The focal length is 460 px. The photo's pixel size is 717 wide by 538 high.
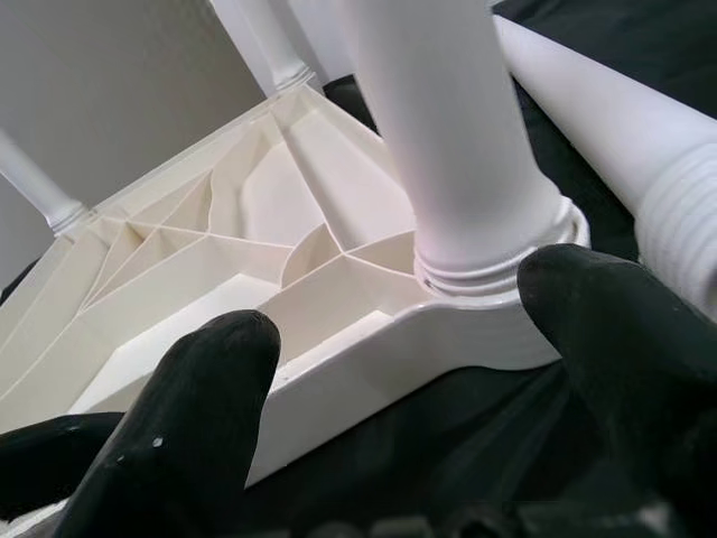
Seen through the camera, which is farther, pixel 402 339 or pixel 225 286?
pixel 225 286

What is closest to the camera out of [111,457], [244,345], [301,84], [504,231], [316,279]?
[111,457]

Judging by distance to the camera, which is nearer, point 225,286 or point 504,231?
point 504,231

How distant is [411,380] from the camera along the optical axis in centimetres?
16.6

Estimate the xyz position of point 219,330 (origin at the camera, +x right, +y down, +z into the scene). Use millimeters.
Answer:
(-26, 12, 85)

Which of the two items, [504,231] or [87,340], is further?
[87,340]

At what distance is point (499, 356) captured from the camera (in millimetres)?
157

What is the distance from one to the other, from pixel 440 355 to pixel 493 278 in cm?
4.0

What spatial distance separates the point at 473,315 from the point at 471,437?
1.68 inches

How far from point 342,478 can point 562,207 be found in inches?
4.64

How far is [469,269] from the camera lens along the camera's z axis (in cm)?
13.3

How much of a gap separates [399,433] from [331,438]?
2.6 cm

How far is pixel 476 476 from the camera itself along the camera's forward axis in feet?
0.467

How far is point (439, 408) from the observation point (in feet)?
0.533

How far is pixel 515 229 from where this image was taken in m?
0.128

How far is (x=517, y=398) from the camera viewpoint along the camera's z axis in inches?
6.03

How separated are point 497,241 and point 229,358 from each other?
0.269 feet

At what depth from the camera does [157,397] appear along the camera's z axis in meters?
0.067

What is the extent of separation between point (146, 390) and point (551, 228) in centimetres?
11.1

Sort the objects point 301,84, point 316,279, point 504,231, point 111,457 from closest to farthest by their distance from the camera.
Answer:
point 111,457 < point 504,231 < point 316,279 < point 301,84

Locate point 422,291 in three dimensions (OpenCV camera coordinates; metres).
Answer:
(0.026, 0.012, 0.185)

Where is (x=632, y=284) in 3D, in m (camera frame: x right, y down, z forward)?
(0.045, 0.003, 0.074)

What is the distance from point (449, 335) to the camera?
15.4 centimetres
